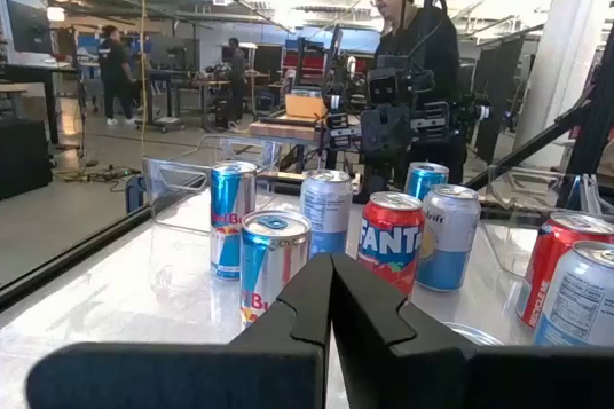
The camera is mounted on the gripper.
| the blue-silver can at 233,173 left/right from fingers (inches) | 3.5 to the left |
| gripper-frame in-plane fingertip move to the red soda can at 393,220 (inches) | 3.2 to the right, 3.3 down |
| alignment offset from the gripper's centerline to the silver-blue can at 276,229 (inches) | 1.1 to the left, 2.1 down |
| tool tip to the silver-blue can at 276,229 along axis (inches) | 6.0 |
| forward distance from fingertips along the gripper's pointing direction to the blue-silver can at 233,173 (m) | 0.313 |
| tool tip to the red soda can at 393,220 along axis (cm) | 24.5 |
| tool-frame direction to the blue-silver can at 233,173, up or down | down |
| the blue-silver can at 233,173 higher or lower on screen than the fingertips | higher |
